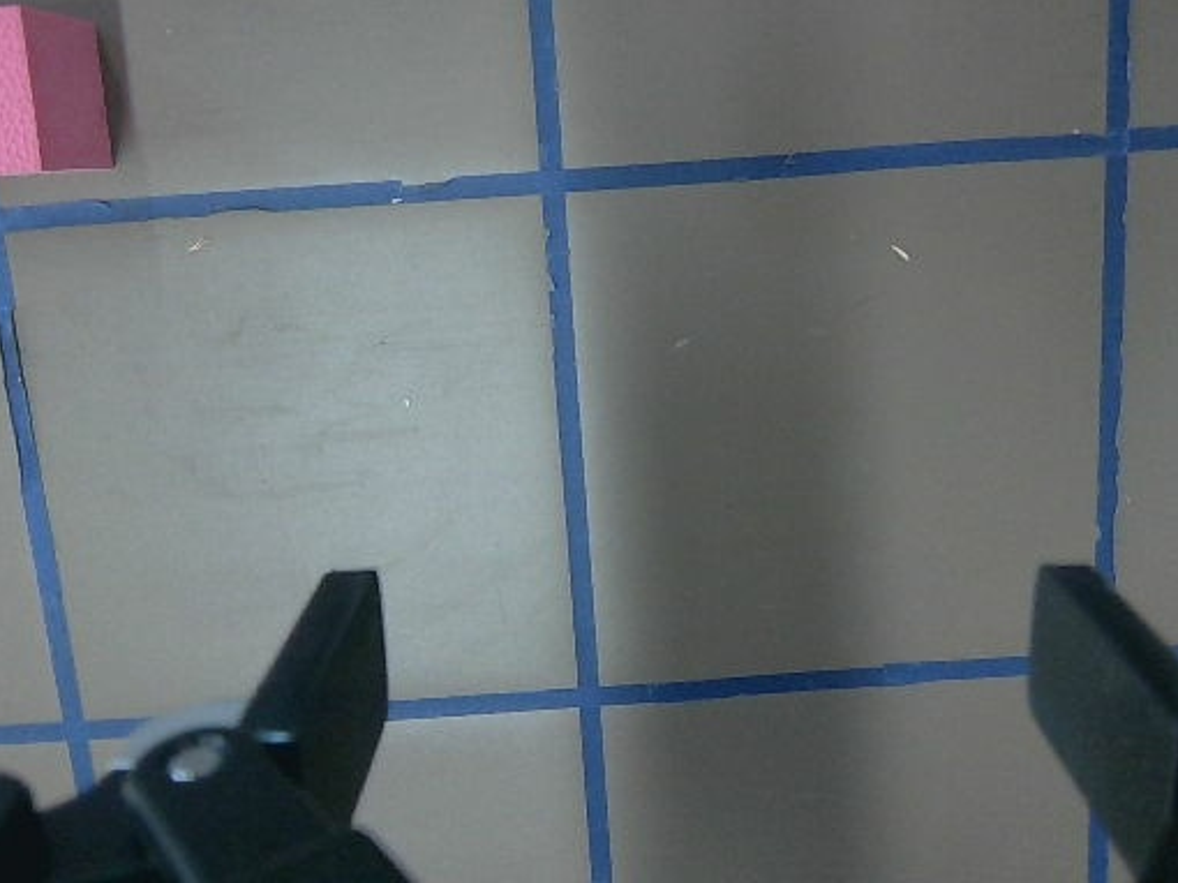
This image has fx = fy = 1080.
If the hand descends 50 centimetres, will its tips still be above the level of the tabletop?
no
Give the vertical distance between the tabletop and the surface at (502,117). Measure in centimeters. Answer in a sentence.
It's 0.0 centimetres up.
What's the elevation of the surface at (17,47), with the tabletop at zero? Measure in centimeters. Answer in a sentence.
Its height is 5.7 centimetres.
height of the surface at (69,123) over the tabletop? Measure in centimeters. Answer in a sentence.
Its height is 3.3 centimetres.
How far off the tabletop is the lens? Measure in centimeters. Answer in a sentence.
The camera is at 46.0 centimetres.
